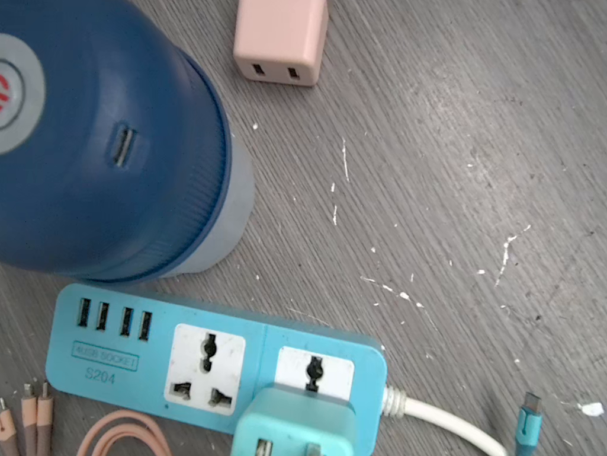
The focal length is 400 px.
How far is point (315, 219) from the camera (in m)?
0.203
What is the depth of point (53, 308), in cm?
22.1
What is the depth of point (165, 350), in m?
0.177
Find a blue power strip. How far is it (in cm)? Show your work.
Pixel: (116, 361)
Endpoints: (51, 336), (381, 403)
Size in pixels = √((381 − 51)² + (403 − 336)²) = 337 px
Real size ≈ 15.3 cm
Depth = focal length × real size ÷ size in pixels = 400 × 15.3 ÷ 337 = 18.2 cm
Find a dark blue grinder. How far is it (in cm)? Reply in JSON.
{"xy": [92, 195], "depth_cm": 10.1}
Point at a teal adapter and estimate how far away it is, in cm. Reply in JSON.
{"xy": [276, 434], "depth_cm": 12.5}
